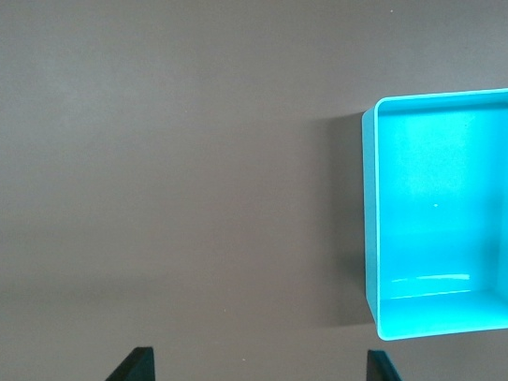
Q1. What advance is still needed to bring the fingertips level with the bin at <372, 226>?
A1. 341 millimetres

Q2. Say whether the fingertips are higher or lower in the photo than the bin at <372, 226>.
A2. Lower

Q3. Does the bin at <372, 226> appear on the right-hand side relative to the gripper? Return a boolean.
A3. True

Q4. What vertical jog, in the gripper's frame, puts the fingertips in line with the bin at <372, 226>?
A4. 21 millimetres up

